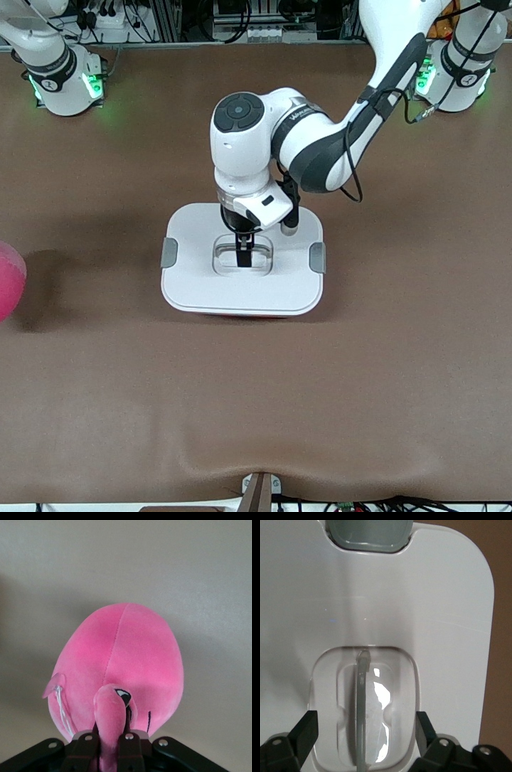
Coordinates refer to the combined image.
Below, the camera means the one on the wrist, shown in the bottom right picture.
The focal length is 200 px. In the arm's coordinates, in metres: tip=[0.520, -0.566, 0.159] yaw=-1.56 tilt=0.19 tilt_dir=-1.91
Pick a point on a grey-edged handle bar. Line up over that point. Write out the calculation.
Grey-edged handle bar: pixel (362, 688)
Going straight down, the gripper lands at: (365, 718)
Offset right in the picture ≈ -0.001 m
Offset up in the picture ≈ 0.027 m
Picture right, in the arm's axes = (cos(yaw), sin(yaw)) = (cos(-1.56), sin(-1.56)) = (0.011, -1.000)
Picture up, in the arm's axes = (-sin(yaw), cos(yaw)) = (1.000, 0.011)
Move = offset right × picture right + offset up × picture up = -0.001 × (0.011, -1.000) + 0.027 × (1.000, 0.011) = (0.027, 0.001) m
New position = tip + move = (0.520, -0.566) + (0.027, 0.001) = (0.547, -0.565) m
Distance to move = √(0.027² + 0.001²) = 0.027 m
Lined up before the move (within 0.02 m)? 0.027 ≥ 0.02, so no
